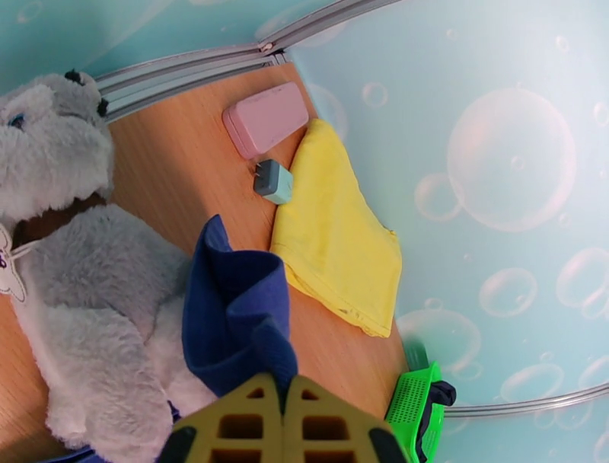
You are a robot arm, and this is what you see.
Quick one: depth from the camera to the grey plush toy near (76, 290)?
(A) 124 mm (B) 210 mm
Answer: A
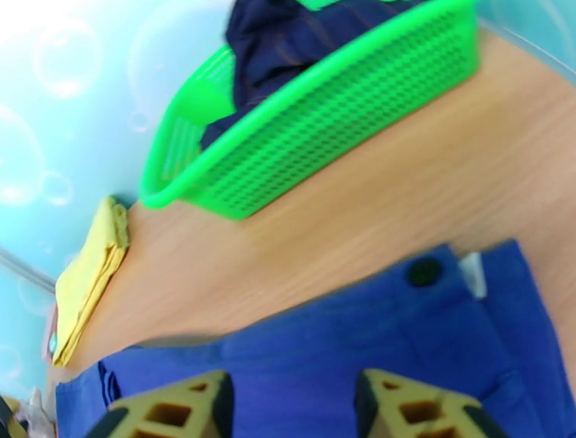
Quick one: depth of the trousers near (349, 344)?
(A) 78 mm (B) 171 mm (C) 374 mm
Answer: B
